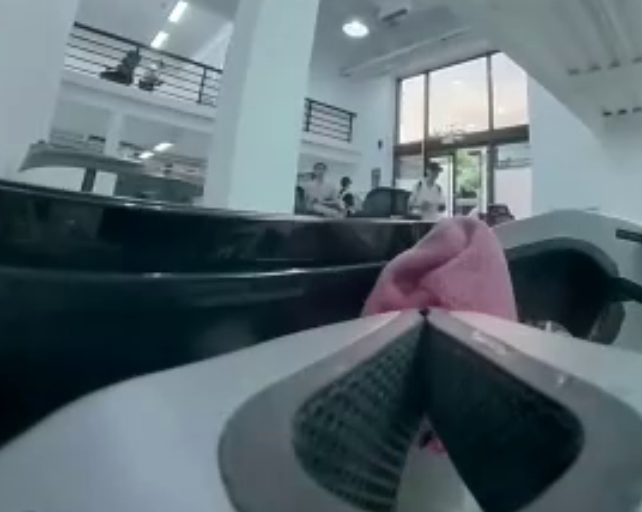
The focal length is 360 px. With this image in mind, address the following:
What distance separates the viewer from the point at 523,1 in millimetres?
1778

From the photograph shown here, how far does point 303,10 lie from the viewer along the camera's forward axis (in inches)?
42.77

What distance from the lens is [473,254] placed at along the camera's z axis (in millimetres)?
150

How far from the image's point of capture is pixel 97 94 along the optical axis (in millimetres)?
5564

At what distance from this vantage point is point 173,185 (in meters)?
1.400

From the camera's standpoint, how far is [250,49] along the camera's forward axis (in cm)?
101.7

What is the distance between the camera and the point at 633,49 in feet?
7.243

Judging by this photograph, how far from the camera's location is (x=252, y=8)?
104.0cm
